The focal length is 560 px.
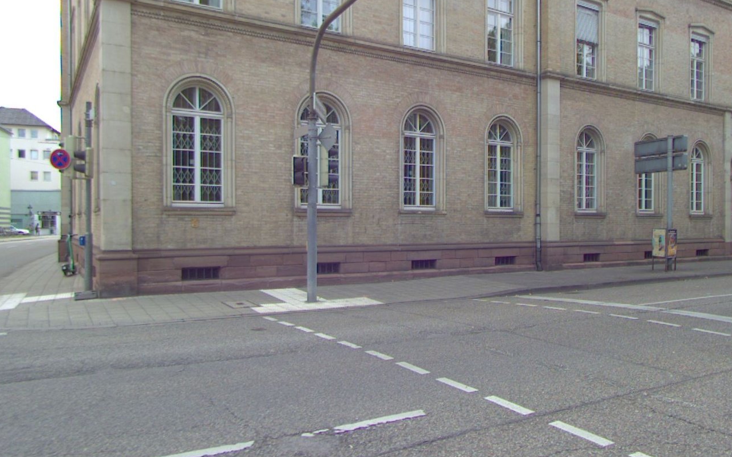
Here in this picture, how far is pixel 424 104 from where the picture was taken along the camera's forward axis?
51.1 ft

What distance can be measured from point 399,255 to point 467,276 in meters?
1.88

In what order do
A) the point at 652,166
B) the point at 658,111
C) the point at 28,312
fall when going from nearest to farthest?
the point at 28,312 < the point at 652,166 < the point at 658,111

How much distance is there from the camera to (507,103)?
17.2 m

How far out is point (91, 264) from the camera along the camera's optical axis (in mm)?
12948

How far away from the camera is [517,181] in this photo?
17.4 m

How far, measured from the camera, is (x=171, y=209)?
12.2 metres

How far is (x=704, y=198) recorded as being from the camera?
22.1 meters

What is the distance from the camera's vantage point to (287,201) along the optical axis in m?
13.6

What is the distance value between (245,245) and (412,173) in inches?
204

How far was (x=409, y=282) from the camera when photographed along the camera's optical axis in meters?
14.0

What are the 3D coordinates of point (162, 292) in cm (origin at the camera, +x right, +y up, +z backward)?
(-430, -130, -1203)

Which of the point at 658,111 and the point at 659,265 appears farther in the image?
the point at 658,111

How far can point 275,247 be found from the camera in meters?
13.4

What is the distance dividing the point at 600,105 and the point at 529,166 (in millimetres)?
3693

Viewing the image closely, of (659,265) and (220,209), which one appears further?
(659,265)

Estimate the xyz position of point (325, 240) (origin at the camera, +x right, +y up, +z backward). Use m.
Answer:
(-1.00, -0.29, -14.07)

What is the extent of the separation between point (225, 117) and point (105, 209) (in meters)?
3.20

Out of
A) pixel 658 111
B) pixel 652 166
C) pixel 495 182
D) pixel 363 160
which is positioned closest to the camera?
pixel 363 160

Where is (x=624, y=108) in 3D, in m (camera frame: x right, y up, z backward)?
(9.07, 4.05, -19.56)

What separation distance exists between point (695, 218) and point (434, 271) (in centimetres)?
1276

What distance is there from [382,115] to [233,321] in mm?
7510

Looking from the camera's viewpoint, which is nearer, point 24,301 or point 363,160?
point 24,301
